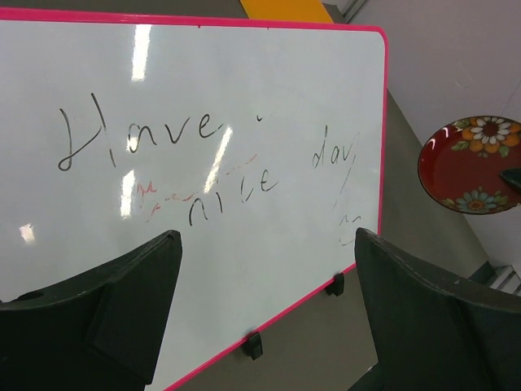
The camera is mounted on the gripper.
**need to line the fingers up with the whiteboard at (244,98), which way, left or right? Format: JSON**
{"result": "left"}

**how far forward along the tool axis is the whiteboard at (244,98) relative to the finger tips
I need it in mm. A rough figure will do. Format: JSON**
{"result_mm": 151}

